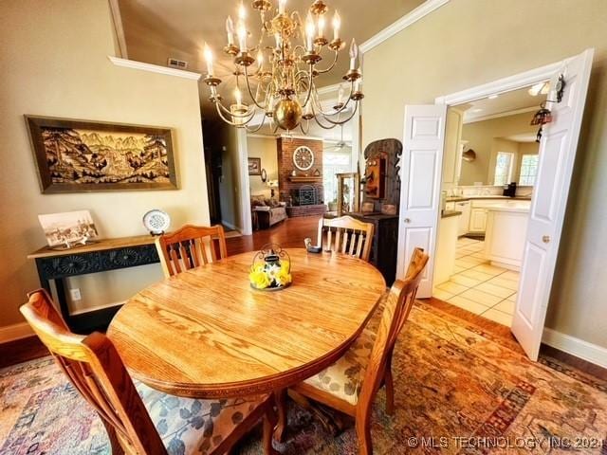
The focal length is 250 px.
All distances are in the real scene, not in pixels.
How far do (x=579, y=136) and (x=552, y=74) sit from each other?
510 mm

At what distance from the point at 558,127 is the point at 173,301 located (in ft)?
8.70

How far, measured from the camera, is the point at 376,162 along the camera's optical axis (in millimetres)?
3174

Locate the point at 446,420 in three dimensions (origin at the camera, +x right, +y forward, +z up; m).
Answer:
(0.79, 1.37, -1.07)

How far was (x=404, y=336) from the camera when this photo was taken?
6.93 feet

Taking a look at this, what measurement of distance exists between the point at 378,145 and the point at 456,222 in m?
1.40

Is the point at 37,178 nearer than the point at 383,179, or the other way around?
the point at 37,178

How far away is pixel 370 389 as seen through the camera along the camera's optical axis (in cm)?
93

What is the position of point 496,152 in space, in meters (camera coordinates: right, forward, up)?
(4.67, 5.94, 1.82)

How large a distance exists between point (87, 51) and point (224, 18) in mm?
1295

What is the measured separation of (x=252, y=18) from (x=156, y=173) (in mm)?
1915

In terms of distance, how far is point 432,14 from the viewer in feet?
8.13

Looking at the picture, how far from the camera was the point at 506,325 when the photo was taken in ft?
7.36

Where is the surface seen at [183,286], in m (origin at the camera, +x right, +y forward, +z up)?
(-0.66, 1.35, -0.33)

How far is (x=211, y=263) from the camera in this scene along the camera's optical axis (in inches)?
67.5

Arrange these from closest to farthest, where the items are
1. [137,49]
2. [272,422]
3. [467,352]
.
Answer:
[272,422], [467,352], [137,49]

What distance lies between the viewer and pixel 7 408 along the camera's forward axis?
1510 mm

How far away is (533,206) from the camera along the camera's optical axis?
1.92 meters

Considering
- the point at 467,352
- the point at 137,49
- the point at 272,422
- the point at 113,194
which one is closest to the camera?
the point at 272,422

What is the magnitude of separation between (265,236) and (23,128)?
424 centimetres

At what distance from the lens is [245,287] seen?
132 centimetres

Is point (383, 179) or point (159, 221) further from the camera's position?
point (383, 179)

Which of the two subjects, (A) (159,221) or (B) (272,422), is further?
(A) (159,221)
